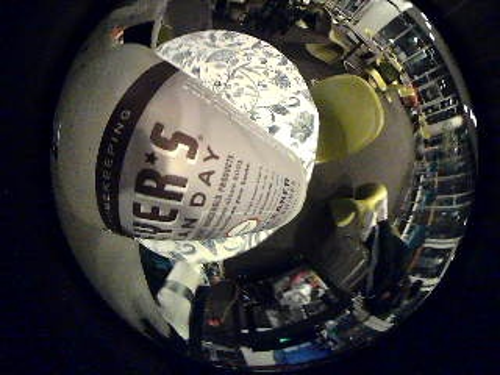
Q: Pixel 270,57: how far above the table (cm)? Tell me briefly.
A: It's 0.0 cm up.
